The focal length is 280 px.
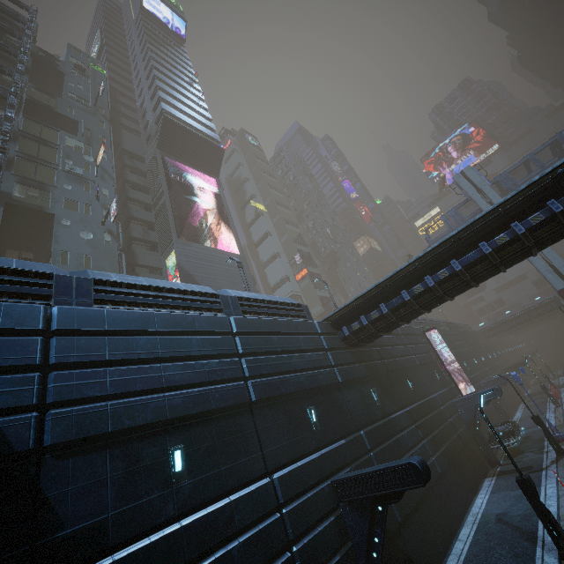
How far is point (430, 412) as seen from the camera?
20141 millimetres

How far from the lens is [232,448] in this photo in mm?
9070

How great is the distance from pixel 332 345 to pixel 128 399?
36.2 feet

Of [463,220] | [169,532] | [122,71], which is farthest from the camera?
[122,71]

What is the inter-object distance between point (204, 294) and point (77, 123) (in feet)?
107

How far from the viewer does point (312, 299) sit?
54.5 metres

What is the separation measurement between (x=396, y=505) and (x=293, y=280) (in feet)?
151

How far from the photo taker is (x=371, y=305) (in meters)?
15.7

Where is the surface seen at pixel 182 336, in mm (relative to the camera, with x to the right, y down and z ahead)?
(-3529, 1929, 10039)

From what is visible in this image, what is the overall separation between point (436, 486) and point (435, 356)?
14037 millimetres

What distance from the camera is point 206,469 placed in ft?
27.0

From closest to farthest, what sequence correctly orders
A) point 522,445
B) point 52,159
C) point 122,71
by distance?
point 522,445 → point 52,159 → point 122,71

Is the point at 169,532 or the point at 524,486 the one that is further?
the point at 524,486

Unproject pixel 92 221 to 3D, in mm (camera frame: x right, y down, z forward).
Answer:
(-16863, -5385, 25156)

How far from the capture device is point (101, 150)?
102ft

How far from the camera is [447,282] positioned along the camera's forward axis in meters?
13.9

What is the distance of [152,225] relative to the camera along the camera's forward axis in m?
32.5

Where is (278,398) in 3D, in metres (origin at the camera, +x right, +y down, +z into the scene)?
(-0.13, 4.78, 11.55)

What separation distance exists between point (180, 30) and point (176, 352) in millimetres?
74386

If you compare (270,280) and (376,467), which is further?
(270,280)

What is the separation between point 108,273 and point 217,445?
719cm

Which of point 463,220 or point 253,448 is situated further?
point 463,220

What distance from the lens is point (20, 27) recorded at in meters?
33.6
